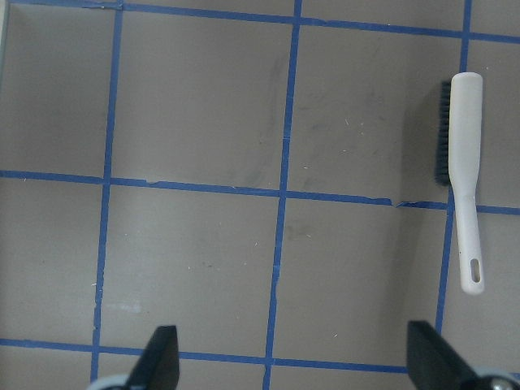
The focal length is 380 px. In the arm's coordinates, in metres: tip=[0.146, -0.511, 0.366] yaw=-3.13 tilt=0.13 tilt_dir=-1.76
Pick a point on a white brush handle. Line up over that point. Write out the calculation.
White brush handle: at (466, 84)
Where the gripper would land: (266, 244)
Error right in the picture: about 0.252 m
Error up in the picture: about 0.199 m
Picture right, in the arm's axes = (cos(yaw), sin(yaw)) = (cos(-3.13), sin(-3.13)) = (-1.000, -0.012)
Picture up, in the arm's axes = (-sin(yaw), cos(yaw)) = (0.012, -1.000)
Move = error right * picture right + error up * picture up = 0.252 * (-1.000, -0.012) + 0.199 * (0.012, -1.000) = (-0.250, -0.202) m
Target = tip + move = (0.146, -0.511) + (-0.250, -0.202) = (-0.104, -0.713) m
Distance to move = sqrt((-0.250)^2 + (-0.202)^2) = 0.321 m
Lined up before the move (within 0.02 m)? 0.321 >= 0.02, so no
